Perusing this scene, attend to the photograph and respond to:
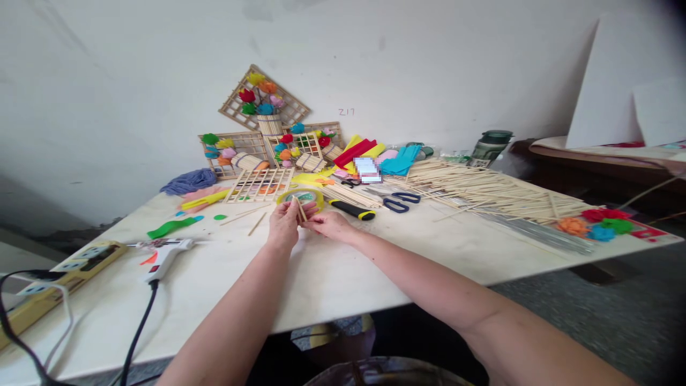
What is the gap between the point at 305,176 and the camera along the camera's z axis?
644 mm

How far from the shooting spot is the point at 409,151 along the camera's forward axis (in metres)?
0.70

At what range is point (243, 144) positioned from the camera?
2.170ft

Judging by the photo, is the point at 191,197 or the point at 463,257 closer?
the point at 463,257

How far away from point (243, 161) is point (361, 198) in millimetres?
472

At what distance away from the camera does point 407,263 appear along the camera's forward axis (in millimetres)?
247

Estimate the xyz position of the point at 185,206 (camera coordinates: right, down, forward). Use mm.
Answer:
(-434, 58, 481)

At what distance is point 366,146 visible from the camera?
69.8cm

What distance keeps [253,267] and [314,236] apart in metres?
0.14

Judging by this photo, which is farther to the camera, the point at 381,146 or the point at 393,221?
the point at 381,146

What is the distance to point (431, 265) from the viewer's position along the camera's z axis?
237 mm

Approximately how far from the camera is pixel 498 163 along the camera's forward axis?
1.09 metres

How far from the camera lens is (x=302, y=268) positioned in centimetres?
30.4

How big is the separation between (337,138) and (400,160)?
289mm

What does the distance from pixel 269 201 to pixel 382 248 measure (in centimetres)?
37.1

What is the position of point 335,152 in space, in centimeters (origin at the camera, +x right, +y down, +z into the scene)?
(-0.7, -21.5, 69.2)

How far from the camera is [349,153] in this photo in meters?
0.65

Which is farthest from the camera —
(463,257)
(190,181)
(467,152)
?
(467,152)

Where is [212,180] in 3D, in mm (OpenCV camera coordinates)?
(-474, -56, 636)

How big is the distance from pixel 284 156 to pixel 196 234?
0.39m

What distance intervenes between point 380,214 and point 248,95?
0.63 m

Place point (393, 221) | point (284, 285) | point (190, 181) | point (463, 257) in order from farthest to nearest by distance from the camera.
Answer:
point (190, 181), point (393, 221), point (463, 257), point (284, 285)
